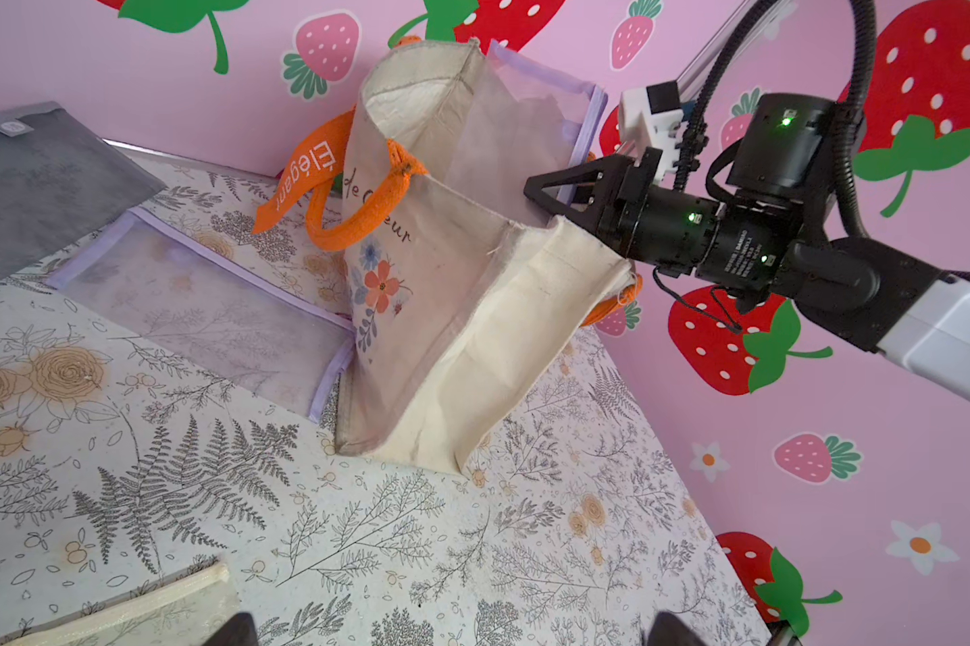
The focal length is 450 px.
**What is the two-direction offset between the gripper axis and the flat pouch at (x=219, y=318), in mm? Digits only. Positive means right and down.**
-221, 59

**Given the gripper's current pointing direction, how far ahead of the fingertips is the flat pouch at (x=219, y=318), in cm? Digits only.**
33.1

